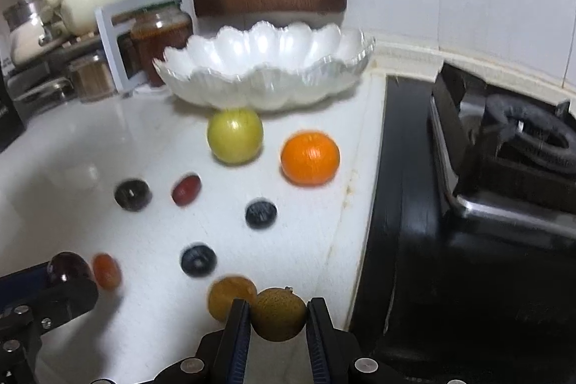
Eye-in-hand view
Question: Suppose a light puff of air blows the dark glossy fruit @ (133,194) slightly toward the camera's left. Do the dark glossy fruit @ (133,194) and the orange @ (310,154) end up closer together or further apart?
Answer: further apart

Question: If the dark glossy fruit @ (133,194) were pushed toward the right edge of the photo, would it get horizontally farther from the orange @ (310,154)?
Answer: no

